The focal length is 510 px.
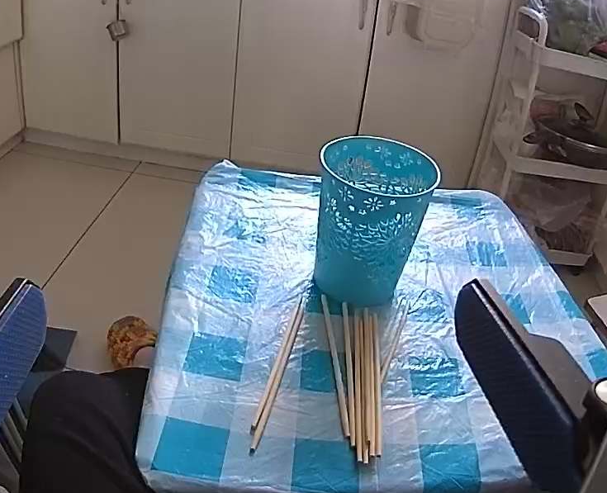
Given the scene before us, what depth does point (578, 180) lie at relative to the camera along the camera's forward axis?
130.9 centimetres

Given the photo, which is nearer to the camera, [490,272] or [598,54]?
[490,272]

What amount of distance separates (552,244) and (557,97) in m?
0.406

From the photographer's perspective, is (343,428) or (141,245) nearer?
(343,428)

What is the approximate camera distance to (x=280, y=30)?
1.280 meters

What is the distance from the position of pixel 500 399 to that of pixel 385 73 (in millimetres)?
1335

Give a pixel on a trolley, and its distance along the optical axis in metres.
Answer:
(574,133), 1.172 metres

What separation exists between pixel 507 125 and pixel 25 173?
142.8 centimetres

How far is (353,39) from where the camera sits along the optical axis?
1.275 meters

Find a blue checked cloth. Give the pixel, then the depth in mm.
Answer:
(467, 447), 426 mm

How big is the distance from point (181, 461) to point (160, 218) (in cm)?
106.7

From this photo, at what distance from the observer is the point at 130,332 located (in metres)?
0.920

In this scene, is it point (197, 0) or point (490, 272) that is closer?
point (490, 272)

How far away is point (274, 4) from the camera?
48.74 inches

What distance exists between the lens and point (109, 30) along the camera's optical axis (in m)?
1.288

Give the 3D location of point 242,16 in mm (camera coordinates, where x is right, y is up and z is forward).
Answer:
(-160, 616, 1264)

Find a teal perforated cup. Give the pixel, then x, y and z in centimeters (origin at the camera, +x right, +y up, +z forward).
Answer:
(376,225), at (7.2, 1.9, 49.9)

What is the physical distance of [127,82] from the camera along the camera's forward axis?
1.401 meters

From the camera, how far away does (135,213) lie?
1370 millimetres

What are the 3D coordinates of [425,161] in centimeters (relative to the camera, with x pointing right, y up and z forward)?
(13.7, 9.1, 55.1)
